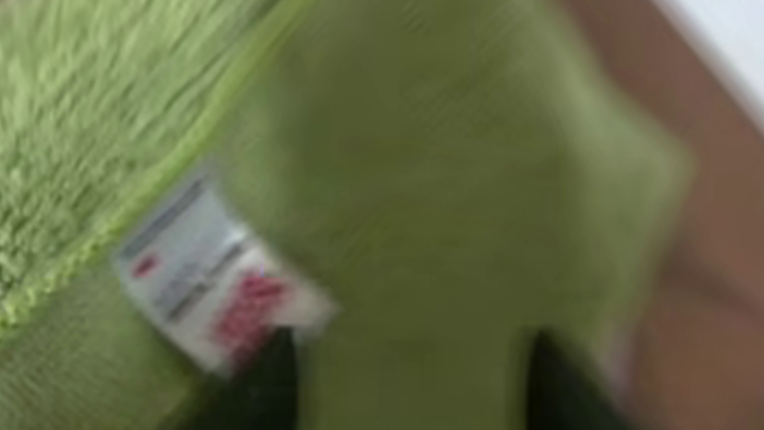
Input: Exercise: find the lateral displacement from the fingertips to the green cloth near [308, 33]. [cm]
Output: 2.6 cm left, approximately.
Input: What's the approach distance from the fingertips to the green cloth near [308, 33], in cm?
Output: Around 11.5 cm to go.
